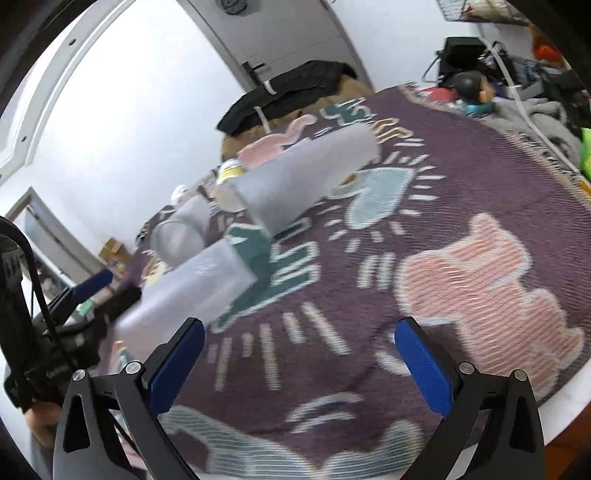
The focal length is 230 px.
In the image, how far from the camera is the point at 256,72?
1.231 meters

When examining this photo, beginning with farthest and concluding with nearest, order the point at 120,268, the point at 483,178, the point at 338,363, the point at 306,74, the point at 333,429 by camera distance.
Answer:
the point at 120,268 → the point at 306,74 → the point at 483,178 → the point at 338,363 → the point at 333,429

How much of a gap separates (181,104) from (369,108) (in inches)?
63.18

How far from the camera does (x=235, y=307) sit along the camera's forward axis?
22.9 cm

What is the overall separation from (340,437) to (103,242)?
120.90 inches

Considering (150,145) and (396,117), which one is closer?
(396,117)

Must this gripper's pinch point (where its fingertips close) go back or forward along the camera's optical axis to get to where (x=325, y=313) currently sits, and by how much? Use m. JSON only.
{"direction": "forward", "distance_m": 0.046}

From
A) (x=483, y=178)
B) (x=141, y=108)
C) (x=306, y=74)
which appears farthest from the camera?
(x=141, y=108)

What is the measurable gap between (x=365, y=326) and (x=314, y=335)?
4.0cm

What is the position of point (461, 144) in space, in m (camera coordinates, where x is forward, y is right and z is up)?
(0.212, 0.208, 0.141)

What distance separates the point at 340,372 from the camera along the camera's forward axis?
0.139m

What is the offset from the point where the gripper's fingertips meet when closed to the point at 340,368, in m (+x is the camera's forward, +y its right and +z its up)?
(0.011, 0.027, -0.042)

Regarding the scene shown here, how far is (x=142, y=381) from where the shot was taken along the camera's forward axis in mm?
58

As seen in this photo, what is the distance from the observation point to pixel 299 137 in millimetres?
470

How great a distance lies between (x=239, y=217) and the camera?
1.162 ft

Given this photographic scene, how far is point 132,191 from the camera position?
5.536ft

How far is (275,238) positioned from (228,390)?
0.577 ft

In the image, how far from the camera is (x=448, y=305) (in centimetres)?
12.7

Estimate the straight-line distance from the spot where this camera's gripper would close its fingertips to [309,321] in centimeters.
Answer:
5.2

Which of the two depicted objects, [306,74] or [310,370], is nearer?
[310,370]

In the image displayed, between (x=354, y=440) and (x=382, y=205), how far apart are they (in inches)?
8.18

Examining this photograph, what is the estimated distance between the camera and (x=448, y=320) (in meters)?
0.122

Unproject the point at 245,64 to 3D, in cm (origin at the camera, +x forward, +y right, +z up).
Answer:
(116.7, -38.3, 135.3)

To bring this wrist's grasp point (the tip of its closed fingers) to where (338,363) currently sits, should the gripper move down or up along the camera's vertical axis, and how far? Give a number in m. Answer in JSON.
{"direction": "down", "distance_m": 0.039}

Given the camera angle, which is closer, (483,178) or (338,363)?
(338,363)

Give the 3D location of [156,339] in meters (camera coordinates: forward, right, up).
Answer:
(0.180, -0.140, -0.084)

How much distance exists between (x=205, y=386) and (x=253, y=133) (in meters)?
0.726
